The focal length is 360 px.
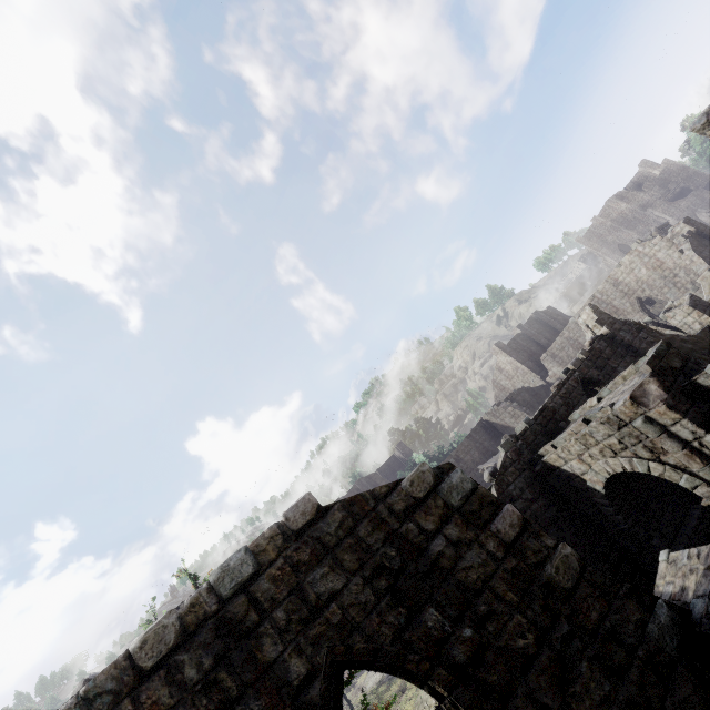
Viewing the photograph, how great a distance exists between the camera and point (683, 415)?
26.5ft

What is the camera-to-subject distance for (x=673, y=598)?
584 cm

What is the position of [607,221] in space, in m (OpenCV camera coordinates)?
(56.25, -29.80, 79.12)

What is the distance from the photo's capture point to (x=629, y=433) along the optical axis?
366 inches

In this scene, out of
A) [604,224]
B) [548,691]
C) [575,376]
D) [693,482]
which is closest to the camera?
[548,691]

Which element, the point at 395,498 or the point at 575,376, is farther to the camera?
the point at 575,376

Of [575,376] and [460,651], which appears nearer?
[460,651]

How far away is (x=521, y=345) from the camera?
4412cm

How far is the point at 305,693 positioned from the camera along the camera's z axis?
14.8 ft

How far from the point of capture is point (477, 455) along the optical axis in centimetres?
3438

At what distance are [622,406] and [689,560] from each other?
401cm

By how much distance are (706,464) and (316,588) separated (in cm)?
907

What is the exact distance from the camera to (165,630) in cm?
477

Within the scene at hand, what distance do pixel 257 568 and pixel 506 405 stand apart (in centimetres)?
3223

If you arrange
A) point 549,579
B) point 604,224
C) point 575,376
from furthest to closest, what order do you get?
point 604,224 → point 575,376 → point 549,579

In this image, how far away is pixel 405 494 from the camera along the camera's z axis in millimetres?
6023

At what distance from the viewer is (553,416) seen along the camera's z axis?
46.9ft

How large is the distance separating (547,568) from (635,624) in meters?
1.29

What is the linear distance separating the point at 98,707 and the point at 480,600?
5.12 metres

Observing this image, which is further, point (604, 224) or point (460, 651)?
point (604, 224)

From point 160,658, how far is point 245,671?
1124 millimetres

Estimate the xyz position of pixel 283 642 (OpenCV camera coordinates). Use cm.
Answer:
(-97, 389, 480)

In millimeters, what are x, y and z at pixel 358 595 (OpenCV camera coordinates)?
(56, 3491, 5160)
